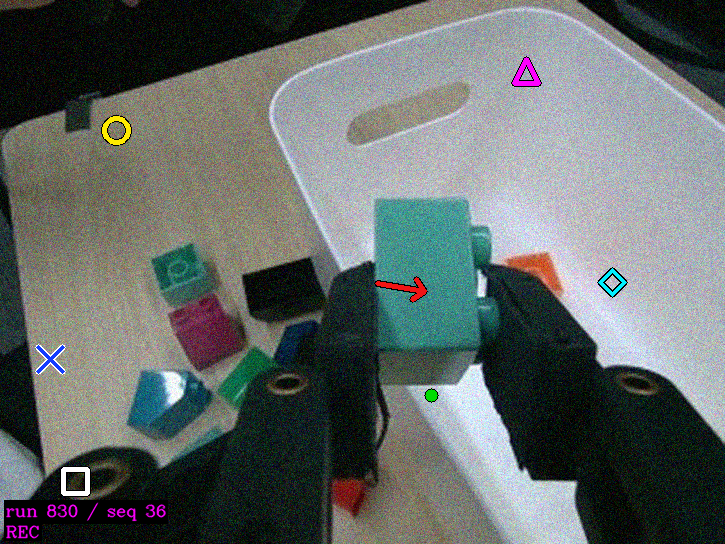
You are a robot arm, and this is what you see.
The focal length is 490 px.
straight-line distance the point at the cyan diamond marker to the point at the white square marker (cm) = 32
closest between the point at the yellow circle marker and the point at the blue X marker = point at the blue X marker
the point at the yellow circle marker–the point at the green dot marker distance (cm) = 37
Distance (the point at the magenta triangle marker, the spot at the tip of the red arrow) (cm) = 25
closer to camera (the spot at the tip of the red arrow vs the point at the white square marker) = point at the white square marker
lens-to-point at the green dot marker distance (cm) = 30
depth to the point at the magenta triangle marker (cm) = 29
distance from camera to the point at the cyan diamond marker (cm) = 31
